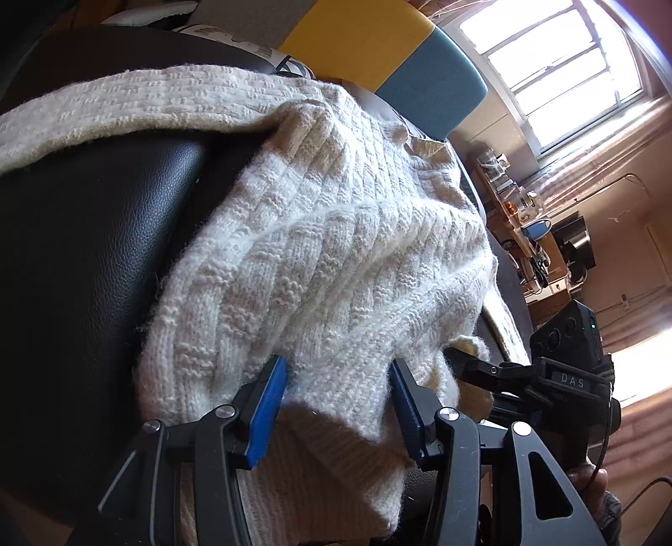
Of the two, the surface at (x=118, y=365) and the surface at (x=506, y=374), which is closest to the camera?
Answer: surface at (x=118, y=365)
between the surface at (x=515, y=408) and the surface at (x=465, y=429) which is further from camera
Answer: surface at (x=515, y=408)
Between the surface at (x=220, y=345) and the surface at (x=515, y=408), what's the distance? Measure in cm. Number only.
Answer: 21.9
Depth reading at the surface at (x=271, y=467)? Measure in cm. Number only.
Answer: 9.3
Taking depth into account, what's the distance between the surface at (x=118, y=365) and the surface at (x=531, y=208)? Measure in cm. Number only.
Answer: 185.1
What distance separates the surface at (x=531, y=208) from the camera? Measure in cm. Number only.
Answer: 122.4
